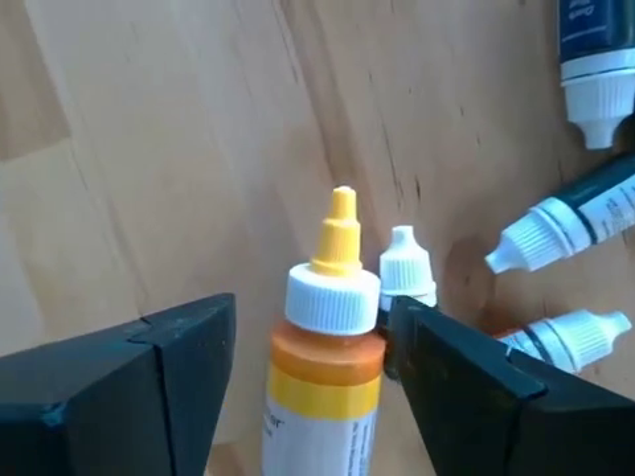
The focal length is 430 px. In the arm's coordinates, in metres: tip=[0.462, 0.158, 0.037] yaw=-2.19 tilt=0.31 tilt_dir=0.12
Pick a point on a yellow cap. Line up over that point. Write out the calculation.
Yellow cap: pixel (336, 262)
Spot straight below the gripper: (321, 307)
Offset right in the image ≈ 0.003 m
Offset up in the image ≈ 0.011 m
Image right, in the arm's axes = (cos(yaw), sin(yaw)) = (cos(-2.19), sin(-2.19)) = (-0.580, -0.814)
Image up, in the arm's axes = (-sin(yaw), cos(yaw)) = (0.814, -0.580)
Move = offset right × image right + offset up × image up = 0.003 × (-0.580, -0.814) + 0.011 × (0.814, -0.580) = (0.007, -0.009) m
Goal = tip + move = (0.462, 0.158) + (0.007, -0.009) = (0.469, 0.149) m
Distance to move = √(0.007² + (-0.009)²) = 0.011 m
Lined up to begin with (within 0.02 m)? 0.011 < 0.02, so yes
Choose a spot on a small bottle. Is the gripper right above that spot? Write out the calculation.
Small bottle: pixel (623, 192)
Spot straight below the gripper: (321, 307)
Offset right in the image ≈ 0.078 m
Offset up in the image ≈ 0.031 m
Image right, in the arm's axes = (cos(yaw), sin(yaw)) = (cos(-2.19), sin(-2.19)) = (-0.580, -0.814)
Image up, in the arm's axes = (-sin(yaw), cos(yaw)) = (0.814, -0.580)
Move = offset right × image right + offset up × image up = 0.078 × (-0.580, -0.814) + 0.031 × (0.814, -0.580) = (-0.020, -0.081) m
Goal = tip + move = (0.462, 0.158) + (-0.020, -0.081) = (0.442, 0.077) m
Distance to move = √((-0.020)² + (-0.081)²) = 0.083 m
Lined up (within 0.02 m)? 0.083 ≥ 0.02, so no
